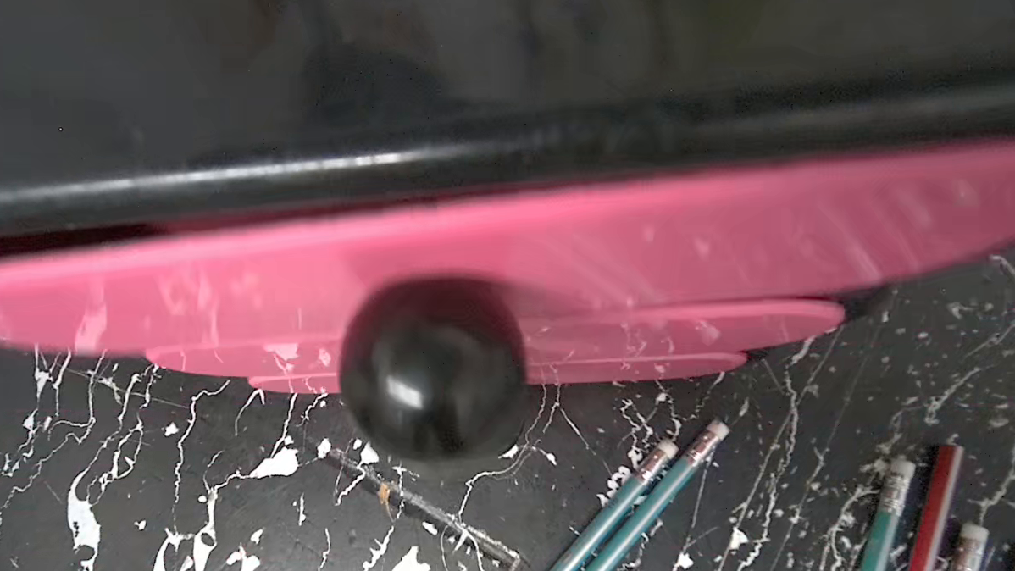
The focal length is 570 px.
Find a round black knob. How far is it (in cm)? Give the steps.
Location: (433, 371)
Opposite edges: (341, 373), (524, 368)
Size in pixels = √((524 - 341)² + (373 - 368)²) = 183 px
True size ≈ 2.9 cm
Distance = focal length × true size / size in pixels = 570 × 2.9 / 183 = 9.0 cm
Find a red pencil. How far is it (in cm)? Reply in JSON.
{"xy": [947, 466], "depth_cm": 20.8}
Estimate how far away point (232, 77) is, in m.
0.070
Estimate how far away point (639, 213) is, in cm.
6.9
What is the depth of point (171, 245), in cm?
7.9
